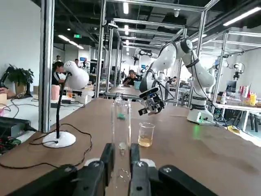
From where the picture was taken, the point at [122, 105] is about 14.0 centimetres away.
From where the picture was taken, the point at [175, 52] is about 106.4 centimetres away.
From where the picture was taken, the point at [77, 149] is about 65.5 centimetres away.
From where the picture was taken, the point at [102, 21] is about 188.8 centimetres away.
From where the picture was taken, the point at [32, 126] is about 87.2 centimetres away.
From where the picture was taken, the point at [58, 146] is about 65.3 centimetres away.
